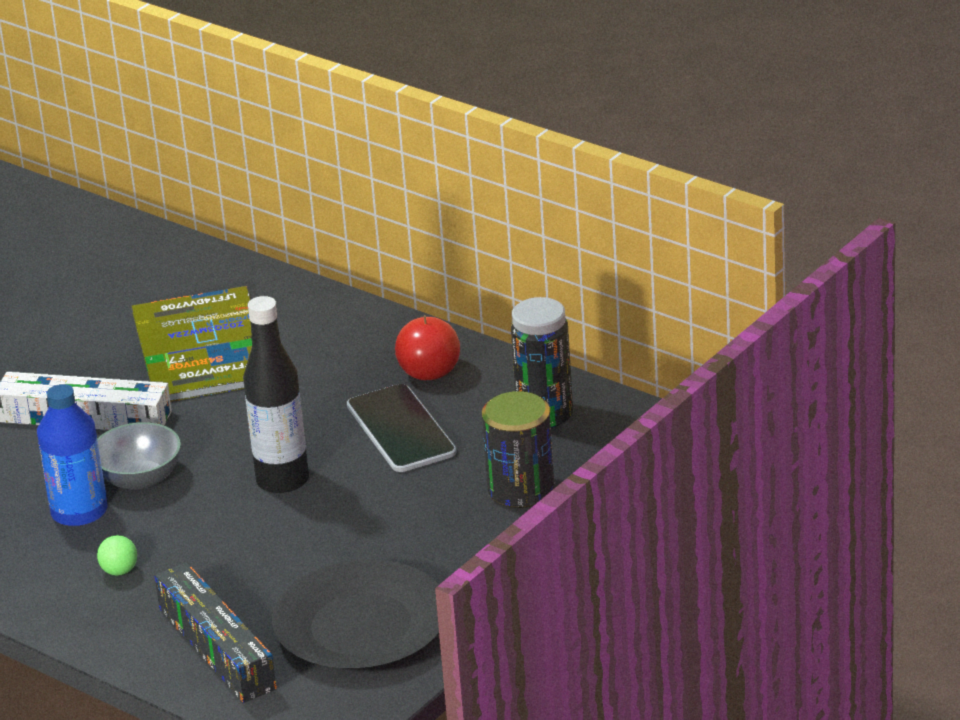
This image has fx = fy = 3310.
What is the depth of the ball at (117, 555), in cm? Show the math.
Real size: about 4.2 cm
Edges: (97, 555), (136, 555)
Size in pixels = 136 - 97 = 39 px
Distance from the camera = focal length * real size / size in pixels = 3310 * 4.2 / 39 = 356.5 cm
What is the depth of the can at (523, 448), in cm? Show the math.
Real size: about 7.2 cm
Edges: (485, 451), (551, 447)
Size in pixels = sqrt((551 - 485)^2 + (451 - 447)^2) = 66 px
Distance from the camera = focal length * real size / size in pixels = 3310 * 7.2 / 66 = 361.1 cm
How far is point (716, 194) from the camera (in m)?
3.666
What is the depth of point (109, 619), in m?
3.518
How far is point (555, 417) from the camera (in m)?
3.751
